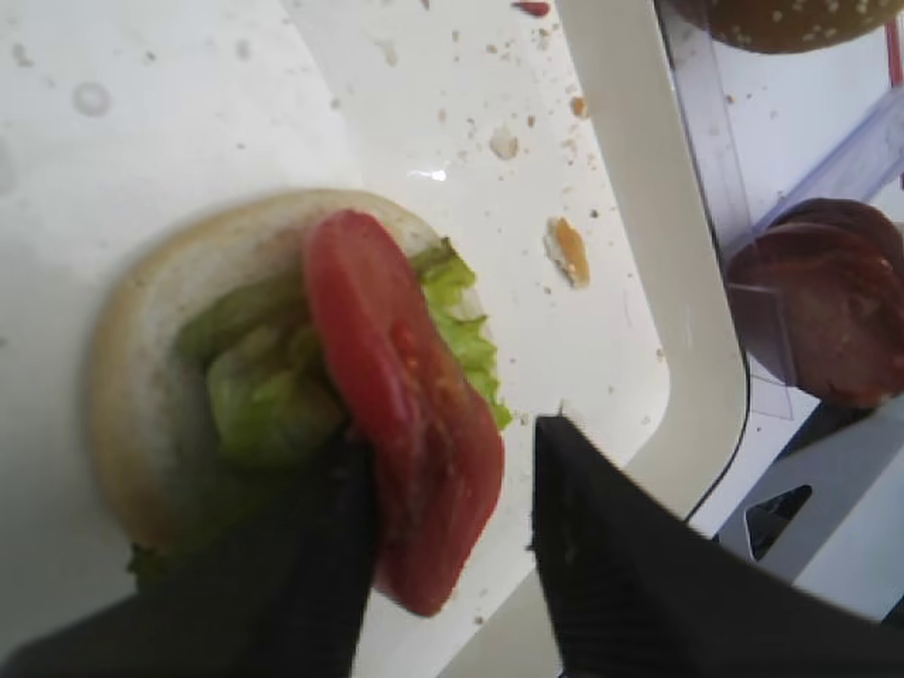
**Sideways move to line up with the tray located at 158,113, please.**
left 5.7 cm

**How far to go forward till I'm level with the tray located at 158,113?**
3.5 cm

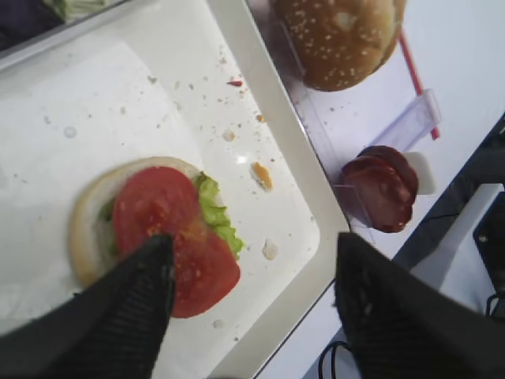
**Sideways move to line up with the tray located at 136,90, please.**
left 6.8 cm

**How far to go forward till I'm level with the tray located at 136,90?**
12.5 cm

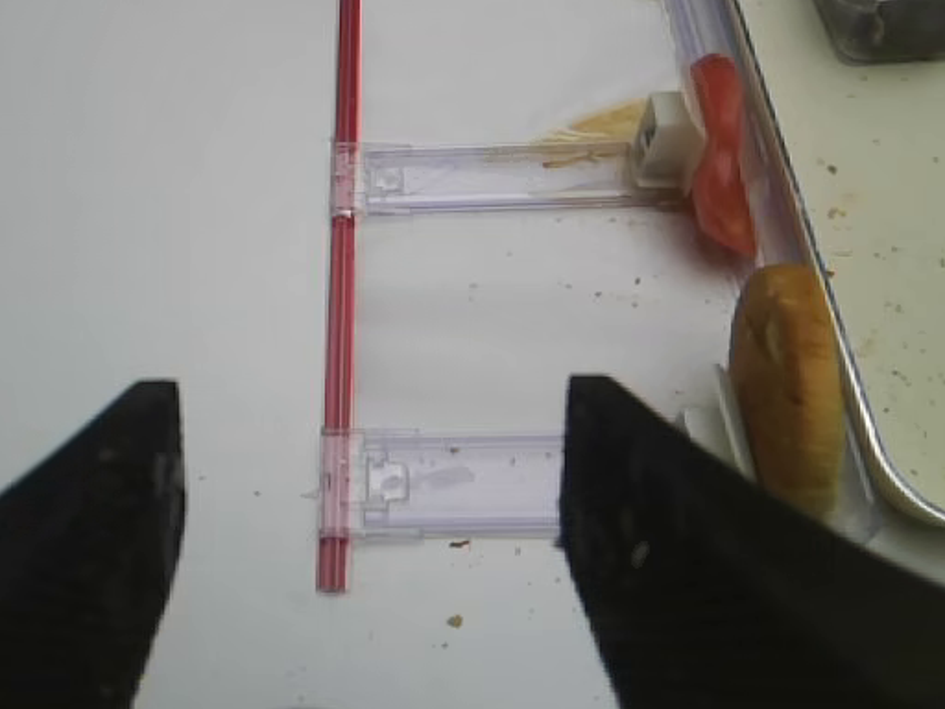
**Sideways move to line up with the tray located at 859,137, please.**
right 22.0 cm

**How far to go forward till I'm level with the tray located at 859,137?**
28.7 cm

